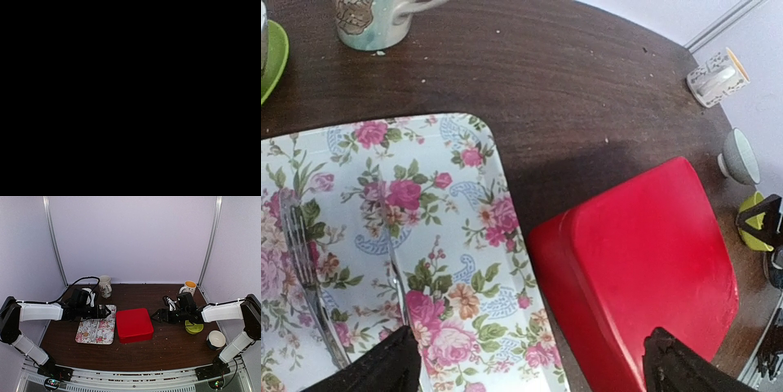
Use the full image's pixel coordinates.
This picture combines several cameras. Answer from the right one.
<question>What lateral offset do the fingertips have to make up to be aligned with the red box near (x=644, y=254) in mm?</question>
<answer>Maybe 78mm right.</answer>
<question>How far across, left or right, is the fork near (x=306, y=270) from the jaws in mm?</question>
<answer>146mm left, roughly.</answer>
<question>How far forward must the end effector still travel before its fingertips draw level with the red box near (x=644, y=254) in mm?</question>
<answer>85mm or so.</answer>
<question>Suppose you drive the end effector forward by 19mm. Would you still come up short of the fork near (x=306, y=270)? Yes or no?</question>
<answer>Yes</answer>
